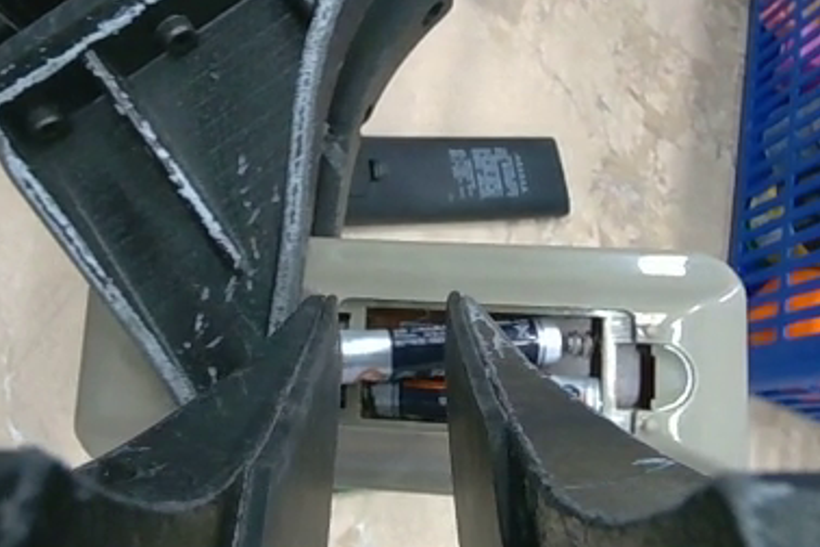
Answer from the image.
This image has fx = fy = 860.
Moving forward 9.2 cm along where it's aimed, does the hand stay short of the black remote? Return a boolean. true
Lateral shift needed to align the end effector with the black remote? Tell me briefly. About 3.2 cm to the right.
